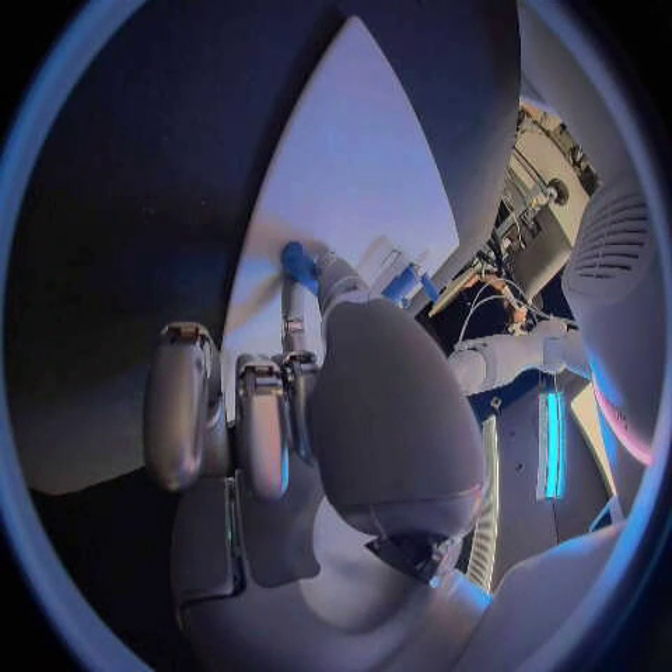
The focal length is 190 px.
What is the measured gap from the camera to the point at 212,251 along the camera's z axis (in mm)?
79

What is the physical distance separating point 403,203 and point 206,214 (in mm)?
135

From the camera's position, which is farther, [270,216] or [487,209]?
[487,209]

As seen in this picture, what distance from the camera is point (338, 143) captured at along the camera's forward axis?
70mm

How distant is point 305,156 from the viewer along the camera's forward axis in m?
0.067

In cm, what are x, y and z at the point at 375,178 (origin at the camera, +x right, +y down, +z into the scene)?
(2.7, -7.6, 9.7)

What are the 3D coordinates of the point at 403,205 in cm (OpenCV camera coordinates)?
(5.9, -8.3, 13.1)

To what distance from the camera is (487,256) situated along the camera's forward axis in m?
0.684

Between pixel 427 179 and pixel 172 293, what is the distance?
18.7 centimetres

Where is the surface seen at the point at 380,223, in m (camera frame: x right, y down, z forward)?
(0.038, -0.070, 0.133)

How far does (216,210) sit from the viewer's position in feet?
0.219

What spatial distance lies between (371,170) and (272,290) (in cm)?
8.7

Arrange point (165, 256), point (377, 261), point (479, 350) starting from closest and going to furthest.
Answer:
1. point (165, 256)
2. point (377, 261)
3. point (479, 350)

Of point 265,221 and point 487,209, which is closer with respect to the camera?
point 265,221

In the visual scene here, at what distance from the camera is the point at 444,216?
18.4 centimetres

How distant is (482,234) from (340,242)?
51.5 cm

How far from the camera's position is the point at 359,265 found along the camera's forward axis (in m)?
0.163

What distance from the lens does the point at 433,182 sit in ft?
0.416

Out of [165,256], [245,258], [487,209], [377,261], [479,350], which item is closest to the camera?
[165,256]

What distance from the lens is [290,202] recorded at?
0.082 m

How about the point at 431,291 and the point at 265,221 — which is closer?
the point at 265,221

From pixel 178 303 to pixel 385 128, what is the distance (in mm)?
134

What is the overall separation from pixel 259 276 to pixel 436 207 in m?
0.177
